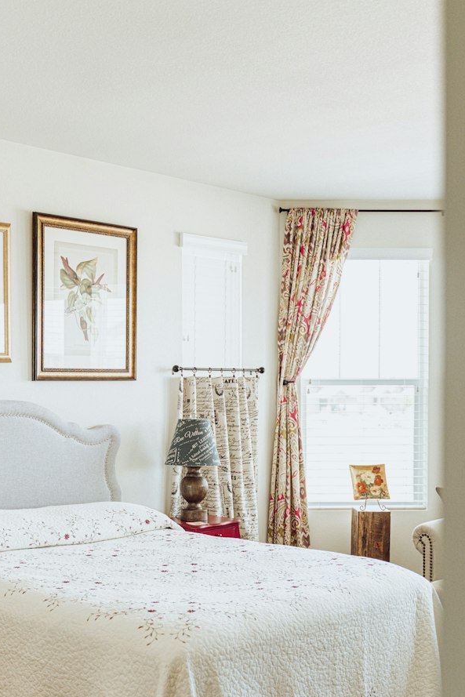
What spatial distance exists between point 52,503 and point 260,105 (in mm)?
2220

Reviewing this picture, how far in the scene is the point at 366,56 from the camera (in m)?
3.55

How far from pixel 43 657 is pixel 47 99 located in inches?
94.7

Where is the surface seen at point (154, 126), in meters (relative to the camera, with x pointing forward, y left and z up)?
(4.49, 0.37, 1.06)

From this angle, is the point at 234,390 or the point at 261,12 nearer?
the point at 261,12

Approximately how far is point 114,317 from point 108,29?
2164 mm

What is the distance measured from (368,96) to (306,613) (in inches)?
87.6

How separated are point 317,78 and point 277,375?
8.95 ft

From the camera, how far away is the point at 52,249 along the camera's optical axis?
4.88 m

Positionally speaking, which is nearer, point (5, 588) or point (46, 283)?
point (5, 588)

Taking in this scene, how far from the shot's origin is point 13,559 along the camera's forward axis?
3.68 meters

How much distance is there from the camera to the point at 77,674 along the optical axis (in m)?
2.72

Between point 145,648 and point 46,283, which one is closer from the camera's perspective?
point 145,648

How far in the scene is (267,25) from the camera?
127 inches

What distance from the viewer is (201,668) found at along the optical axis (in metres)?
2.56

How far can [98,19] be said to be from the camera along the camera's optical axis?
125 inches

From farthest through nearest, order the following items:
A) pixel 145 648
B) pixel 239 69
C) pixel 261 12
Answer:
pixel 239 69
pixel 261 12
pixel 145 648

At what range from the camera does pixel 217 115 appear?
4307 mm

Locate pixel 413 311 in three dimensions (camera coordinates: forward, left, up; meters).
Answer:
(6.40, -1.23, 0.25)

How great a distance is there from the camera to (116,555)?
3859 mm

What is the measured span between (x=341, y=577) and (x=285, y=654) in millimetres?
638

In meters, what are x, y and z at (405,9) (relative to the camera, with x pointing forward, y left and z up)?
(3.13, -0.56, 1.10)

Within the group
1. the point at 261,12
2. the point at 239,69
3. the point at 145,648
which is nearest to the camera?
the point at 145,648
